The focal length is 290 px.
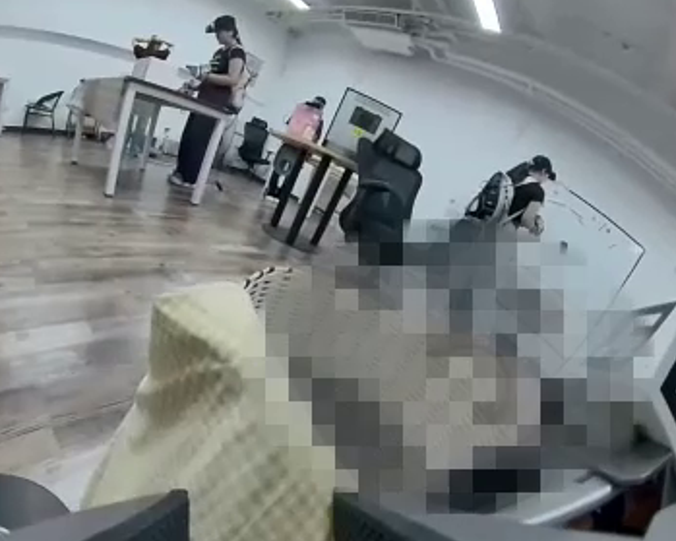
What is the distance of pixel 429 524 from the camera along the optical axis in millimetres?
56

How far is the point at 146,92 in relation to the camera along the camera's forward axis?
1464 mm

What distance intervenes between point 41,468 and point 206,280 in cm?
93.3

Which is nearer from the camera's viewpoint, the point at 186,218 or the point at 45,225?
the point at 45,225

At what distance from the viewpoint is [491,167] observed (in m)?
3.88

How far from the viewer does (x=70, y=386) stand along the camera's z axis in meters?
0.40

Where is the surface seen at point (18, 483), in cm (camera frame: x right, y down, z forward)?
(-48.0, 29.9, 19.0)

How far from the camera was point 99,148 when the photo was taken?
3.04 metres

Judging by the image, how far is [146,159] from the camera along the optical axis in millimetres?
2616

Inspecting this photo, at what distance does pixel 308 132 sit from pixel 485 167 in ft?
9.21

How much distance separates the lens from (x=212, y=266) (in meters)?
1.28

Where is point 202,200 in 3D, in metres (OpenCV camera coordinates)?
(-1.129, -0.653, 2.401)

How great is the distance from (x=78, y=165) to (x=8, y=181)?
35.67 inches

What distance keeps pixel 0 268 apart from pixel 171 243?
30.98 inches

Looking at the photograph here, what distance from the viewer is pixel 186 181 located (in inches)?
103.43

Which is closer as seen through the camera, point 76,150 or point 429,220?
point 76,150

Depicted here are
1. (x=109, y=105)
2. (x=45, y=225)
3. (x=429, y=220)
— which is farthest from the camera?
(x=429, y=220)

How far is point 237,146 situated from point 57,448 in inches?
227.94

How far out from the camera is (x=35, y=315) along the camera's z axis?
504mm

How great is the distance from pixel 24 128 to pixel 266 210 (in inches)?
143.75

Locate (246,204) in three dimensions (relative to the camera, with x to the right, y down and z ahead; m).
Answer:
(-0.931, -0.729, 3.071)

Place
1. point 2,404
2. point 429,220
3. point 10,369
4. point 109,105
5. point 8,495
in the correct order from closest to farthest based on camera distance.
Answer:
point 8,495 → point 2,404 → point 10,369 → point 109,105 → point 429,220
